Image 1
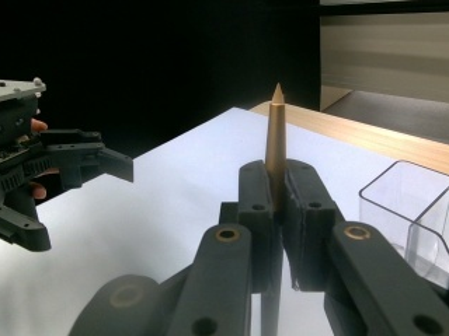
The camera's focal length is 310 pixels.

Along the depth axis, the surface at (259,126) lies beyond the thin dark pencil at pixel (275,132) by 48 centimetres.
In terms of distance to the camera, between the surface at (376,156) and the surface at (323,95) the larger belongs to the surface at (323,95).
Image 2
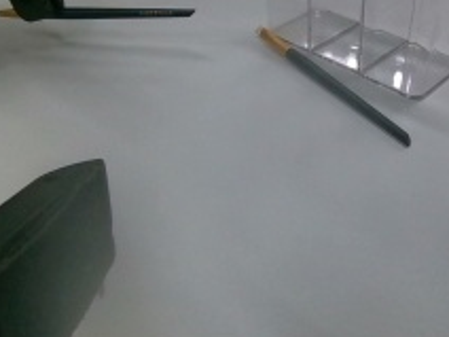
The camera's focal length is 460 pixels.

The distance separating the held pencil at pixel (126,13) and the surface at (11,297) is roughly 29 centimetres.
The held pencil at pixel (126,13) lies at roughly 33 centimetres from the camera.
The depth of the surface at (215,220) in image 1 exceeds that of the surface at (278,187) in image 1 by 29 centimetres.
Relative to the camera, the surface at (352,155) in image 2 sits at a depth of 23 centimetres.
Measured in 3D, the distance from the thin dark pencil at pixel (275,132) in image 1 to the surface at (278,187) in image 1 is 2 centimetres.
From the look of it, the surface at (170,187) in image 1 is 48 centimetres from the camera.
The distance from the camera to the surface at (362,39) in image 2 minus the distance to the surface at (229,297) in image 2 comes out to 8 centimetres.
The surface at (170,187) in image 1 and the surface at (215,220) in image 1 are 12 centimetres apart.
